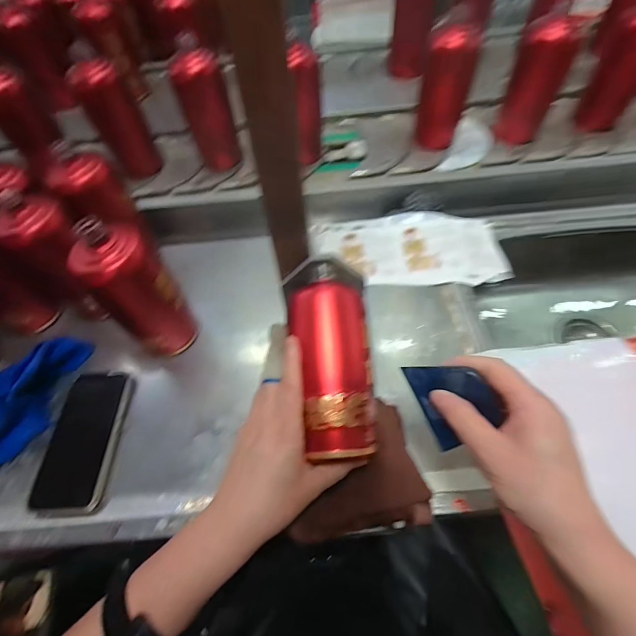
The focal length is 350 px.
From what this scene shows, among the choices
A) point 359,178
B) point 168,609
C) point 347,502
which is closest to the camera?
point 168,609

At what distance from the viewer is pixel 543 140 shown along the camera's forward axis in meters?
0.608

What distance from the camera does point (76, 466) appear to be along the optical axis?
0.410 meters

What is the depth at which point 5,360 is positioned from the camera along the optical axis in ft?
1.532

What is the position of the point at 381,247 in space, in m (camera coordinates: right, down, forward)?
(0.099, -0.110, 0.547)

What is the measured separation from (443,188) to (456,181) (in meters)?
0.027

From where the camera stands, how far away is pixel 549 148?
60.2cm

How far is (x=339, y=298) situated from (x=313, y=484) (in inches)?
6.65

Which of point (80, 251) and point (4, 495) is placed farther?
point (4, 495)

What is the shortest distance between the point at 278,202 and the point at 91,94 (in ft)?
1.450

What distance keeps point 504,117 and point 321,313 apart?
1.741 feet

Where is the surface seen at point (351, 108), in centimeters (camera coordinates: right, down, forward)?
(7.4, -46.4, 77.6)

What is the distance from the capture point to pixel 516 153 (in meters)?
0.606

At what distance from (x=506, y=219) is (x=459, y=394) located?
1.283 ft

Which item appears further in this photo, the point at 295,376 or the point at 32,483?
the point at 32,483

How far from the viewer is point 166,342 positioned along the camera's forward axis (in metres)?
0.431

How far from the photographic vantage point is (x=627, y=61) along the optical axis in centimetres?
54.8

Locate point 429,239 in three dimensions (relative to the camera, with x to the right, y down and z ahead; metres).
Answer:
(0.173, -0.123, 0.544)

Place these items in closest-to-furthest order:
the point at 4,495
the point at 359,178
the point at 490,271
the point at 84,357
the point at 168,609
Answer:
the point at 168,609
the point at 4,495
the point at 84,357
the point at 490,271
the point at 359,178

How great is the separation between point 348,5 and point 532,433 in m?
1.255

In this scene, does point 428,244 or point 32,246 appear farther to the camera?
point 428,244

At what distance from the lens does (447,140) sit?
0.627 meters

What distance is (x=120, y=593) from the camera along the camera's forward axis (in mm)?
261
